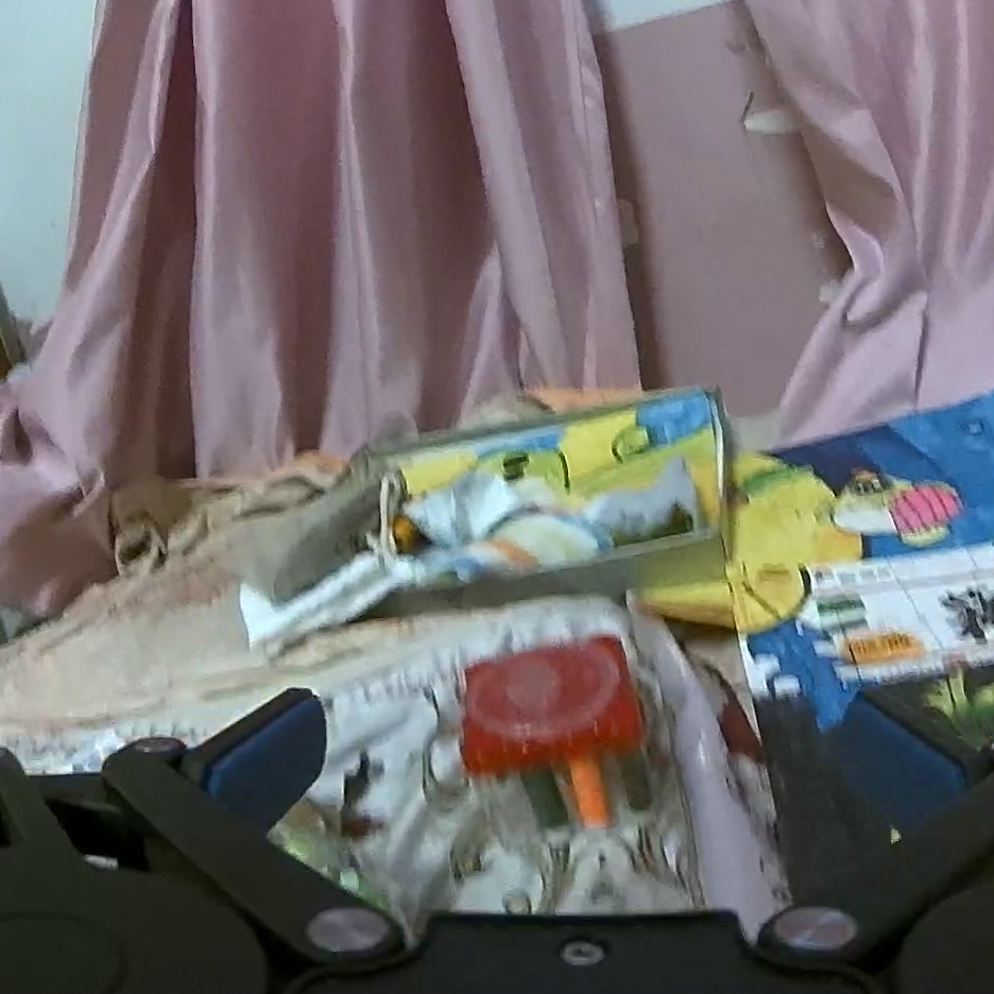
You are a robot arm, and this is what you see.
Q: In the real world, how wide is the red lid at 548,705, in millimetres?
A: 81 millimetres
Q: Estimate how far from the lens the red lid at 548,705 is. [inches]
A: 14.2 inches
